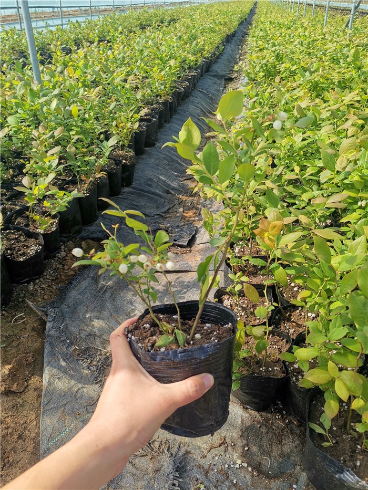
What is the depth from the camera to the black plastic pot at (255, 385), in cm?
81.0
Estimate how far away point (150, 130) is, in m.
2.145
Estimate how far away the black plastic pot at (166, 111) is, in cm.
266.2
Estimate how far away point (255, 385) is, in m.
0.748
